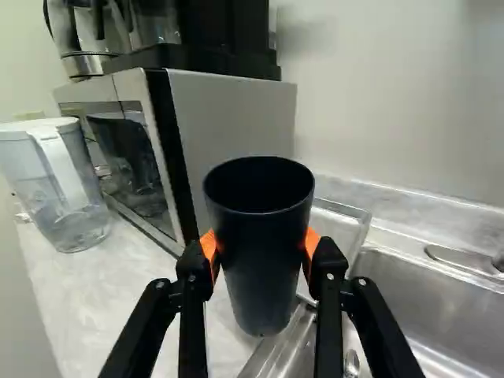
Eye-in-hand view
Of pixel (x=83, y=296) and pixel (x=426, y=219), pixel (x=83, y=296) is lower.
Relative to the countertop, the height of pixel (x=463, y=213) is 6.3 cm.
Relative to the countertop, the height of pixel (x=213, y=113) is 26.8 cm.
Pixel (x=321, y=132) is 19.7 cm above the countertop.
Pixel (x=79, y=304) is 0.0 cm above the countertop.
